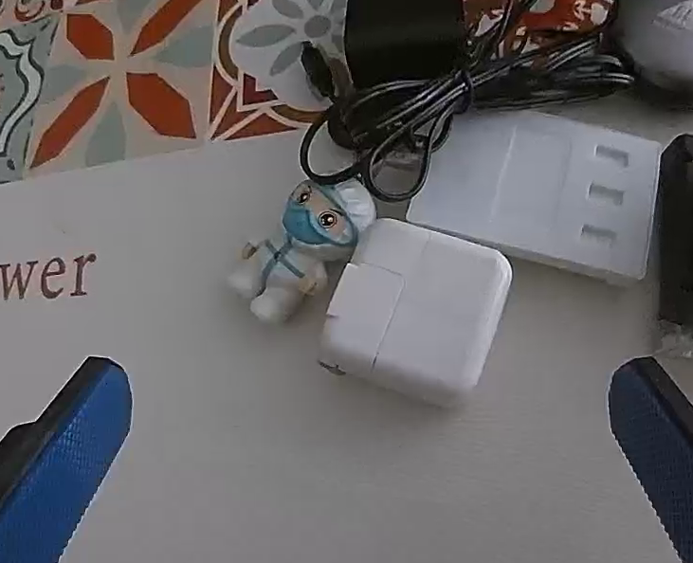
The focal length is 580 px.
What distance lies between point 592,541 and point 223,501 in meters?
0.114

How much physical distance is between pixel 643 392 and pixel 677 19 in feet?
0.461

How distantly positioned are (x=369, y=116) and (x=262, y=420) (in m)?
0.100

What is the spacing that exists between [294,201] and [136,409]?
0.090 metres

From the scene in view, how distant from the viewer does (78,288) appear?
206mm

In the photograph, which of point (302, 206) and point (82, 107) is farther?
point (82, 107)

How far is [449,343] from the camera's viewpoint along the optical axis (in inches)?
5.88

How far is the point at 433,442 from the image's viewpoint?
17.0cm

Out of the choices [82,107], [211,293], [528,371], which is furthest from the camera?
[82,107]

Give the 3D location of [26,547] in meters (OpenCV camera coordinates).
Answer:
(-0.048, 0.042, 0.072)

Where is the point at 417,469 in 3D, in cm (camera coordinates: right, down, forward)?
(2.1, 5.7, 16.8)

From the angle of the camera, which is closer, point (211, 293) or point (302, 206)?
point (302, 206)

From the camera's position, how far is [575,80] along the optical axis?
170 millimetres

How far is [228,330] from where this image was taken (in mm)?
191

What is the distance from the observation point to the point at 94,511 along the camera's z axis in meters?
0.181

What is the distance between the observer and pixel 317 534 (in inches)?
6.60

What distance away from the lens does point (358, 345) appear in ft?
0.501

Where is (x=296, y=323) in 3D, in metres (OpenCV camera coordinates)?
(-0.016, 0.014, 0.187)

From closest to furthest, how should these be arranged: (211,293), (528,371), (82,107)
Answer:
1. (528,371)
2. (211,293)
3. (82,107)

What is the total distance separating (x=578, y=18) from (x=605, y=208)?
9.1 cm

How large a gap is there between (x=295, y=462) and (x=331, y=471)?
1.2 centimetres

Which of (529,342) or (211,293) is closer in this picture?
(529,342)

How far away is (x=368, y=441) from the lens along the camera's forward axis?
0.568ft
